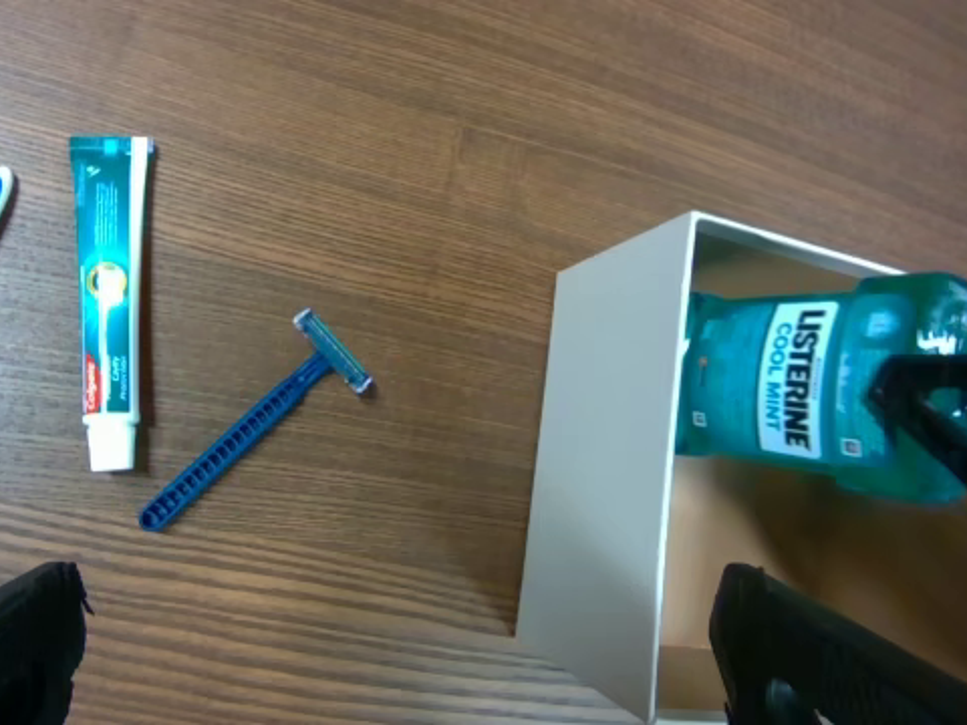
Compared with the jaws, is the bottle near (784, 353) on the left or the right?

right

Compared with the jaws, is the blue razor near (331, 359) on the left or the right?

left

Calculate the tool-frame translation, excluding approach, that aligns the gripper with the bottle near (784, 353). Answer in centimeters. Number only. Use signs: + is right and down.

[13.5, 2.5]

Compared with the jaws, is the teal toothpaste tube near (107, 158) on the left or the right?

left

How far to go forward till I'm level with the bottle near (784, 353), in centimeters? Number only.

13.6

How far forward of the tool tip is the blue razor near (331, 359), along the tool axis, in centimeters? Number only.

19.1

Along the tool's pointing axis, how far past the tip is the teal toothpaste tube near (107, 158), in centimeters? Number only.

21.7

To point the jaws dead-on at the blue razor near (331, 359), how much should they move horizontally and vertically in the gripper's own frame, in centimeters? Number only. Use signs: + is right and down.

[-3.1, 5.4]

